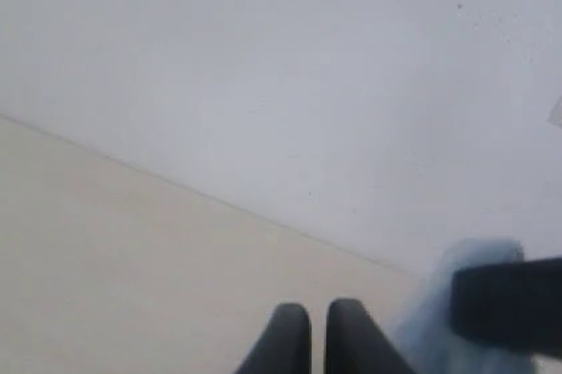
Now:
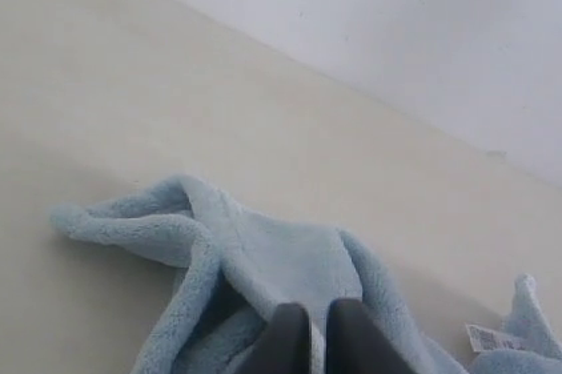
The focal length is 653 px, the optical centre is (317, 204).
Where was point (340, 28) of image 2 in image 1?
[346, 204]
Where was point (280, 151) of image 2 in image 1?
hidden
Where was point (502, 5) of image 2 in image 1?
[495, 174]
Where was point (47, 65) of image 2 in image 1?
[76, 267]
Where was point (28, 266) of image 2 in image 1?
out of view
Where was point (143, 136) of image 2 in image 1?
[165, 327]
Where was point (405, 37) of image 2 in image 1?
[408, 208]
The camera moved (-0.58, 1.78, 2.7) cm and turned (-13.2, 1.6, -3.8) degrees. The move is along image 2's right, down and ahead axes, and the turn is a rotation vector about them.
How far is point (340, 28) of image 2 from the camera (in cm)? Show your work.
Same point in image 1: (346, 204)
Lens distortion: small
Corrected for the turn = (346, 204) rotated by (13.2, -1.6, 3.8) degrees = (333, 52)
Parallax in y = 52 − 28 = 24 px
Pixels from centre = 52 − 204 = -152 px
Depth = (focal length × move down − pixels from centre × move ahead) / parallax = (653 × 1.78 − (-152) × 2.7) / 24 = (1162.34 − (-410.4)) / 24 = 1572.74 / 24 = 65.5 cm
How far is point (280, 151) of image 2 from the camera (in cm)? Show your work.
Same point in image 1: hidden, so can't triangulate
Depth by eye ≈ 53.1 cm
